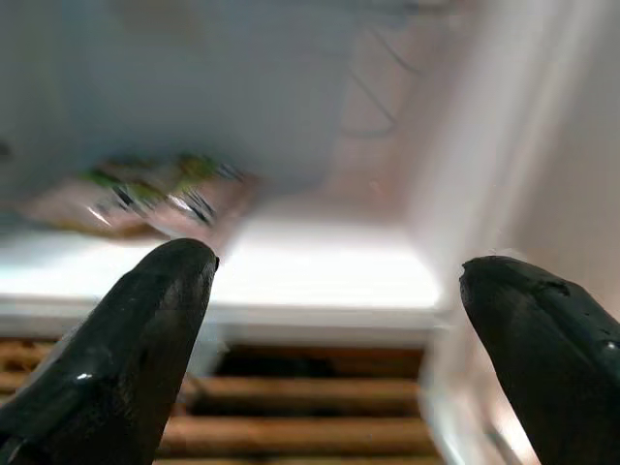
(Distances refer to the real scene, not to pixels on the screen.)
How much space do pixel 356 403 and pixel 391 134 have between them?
24.9 centimetres

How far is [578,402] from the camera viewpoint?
0.064 meters

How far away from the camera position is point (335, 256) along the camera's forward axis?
0.314 m

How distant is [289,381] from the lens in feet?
0.845

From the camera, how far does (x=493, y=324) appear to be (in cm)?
8.6

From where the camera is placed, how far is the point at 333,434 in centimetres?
22.4

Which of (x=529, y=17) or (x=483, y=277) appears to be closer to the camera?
(x=483, y=277)

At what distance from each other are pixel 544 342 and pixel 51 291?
0.908ft

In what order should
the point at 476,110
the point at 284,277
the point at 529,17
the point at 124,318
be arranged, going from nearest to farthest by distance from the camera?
the point at 124,318
the point at 529,17
the point at 476,110
the point at 284,277

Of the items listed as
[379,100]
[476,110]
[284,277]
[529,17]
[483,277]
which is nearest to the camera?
[483,277]

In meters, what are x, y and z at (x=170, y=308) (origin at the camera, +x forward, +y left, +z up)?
(0.071, 0.025, -0.015)

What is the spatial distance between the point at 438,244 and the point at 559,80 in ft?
0.420

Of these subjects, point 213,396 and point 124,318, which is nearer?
point 124,318

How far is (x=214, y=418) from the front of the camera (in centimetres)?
22.7

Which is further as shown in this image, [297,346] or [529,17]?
[297,346]

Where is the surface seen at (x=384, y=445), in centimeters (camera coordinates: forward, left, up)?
(22.2, -4.2, -12.4)

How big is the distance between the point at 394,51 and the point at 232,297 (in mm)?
266

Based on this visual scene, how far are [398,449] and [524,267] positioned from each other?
18.2cm

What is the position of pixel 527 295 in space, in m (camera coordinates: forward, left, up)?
(0.075, -0.042, -0.013)

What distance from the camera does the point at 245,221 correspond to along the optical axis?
1.131 ft

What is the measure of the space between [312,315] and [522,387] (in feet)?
0.628

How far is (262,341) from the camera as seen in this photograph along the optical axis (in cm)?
26.5

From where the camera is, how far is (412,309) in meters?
0.265
